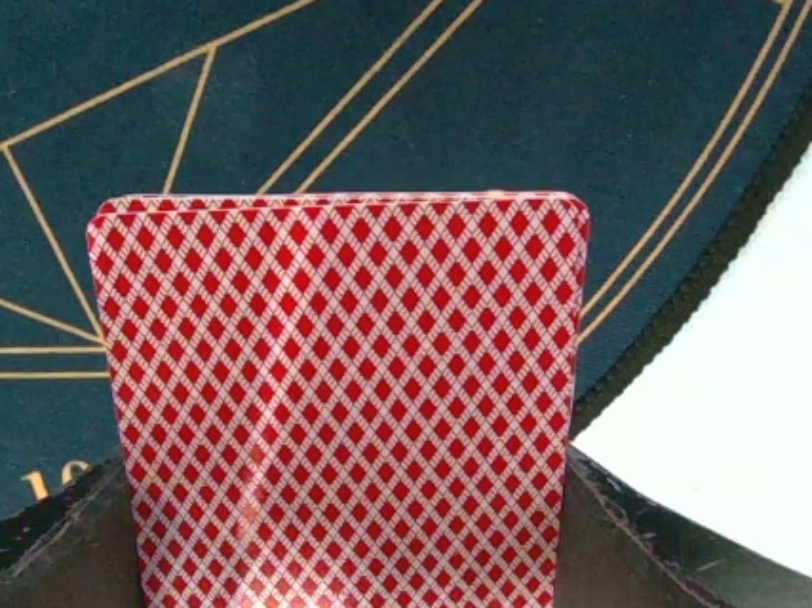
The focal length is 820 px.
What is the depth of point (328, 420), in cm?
11.1
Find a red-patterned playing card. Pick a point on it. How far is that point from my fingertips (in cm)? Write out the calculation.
Where the fingertips would meet: at (347, 451), depth ≈ 14.9 cm
Red-patterned playing card: at (341, 323), depth ≈ 10.7 cm
Forward = object depth - fingertip depth = 10.7 - 14.9 = -4.2 cm
Right of the fingertips ≈ -0.1 cm
Down from the fingertips ≈ -2.2 cm
Distance = √(forward² + right² + down²) = √((-4.2)² + (-0.1)² + (-2.2)²) = 4.7 cm
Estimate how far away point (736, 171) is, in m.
0.209
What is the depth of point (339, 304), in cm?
10.6
